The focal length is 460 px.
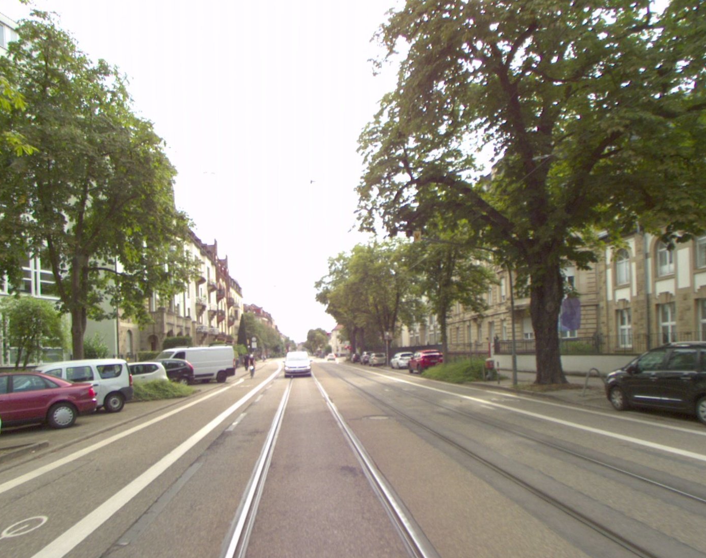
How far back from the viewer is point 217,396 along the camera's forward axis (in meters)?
18.6

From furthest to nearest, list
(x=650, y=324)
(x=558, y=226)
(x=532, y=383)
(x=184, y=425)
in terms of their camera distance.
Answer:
(x=650, y=324) → (x=532, y=383) → (x=558, y=226) → (x=184, y=425)

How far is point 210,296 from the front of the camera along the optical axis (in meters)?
65.3

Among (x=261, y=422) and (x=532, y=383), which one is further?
(x=532, y=383)

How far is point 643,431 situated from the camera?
375 inches

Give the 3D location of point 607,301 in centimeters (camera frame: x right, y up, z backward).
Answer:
(1520, -162, -3041)

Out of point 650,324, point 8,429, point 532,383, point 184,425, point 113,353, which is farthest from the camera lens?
point 113,353

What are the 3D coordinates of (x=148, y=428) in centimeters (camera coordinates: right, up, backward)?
(-504, -364, -1052)

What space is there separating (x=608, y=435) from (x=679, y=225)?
274 inches

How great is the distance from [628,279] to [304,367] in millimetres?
19879

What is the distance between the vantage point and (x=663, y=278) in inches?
1034

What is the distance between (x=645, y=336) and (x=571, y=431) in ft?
69.2

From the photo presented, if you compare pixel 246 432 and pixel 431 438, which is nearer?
pixel 431 438

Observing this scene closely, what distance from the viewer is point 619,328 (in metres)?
29.5

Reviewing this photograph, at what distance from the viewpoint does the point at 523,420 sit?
1067cm

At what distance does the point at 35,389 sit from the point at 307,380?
57.1 feet

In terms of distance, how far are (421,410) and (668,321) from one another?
798 inches

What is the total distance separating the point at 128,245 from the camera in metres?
17.7

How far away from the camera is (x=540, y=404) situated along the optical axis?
14028mm

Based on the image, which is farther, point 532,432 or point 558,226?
point 558,226

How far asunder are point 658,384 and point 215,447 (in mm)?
9635

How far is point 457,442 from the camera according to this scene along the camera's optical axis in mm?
8126

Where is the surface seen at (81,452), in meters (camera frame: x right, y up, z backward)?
(-5.10, -3.22, -7.82)
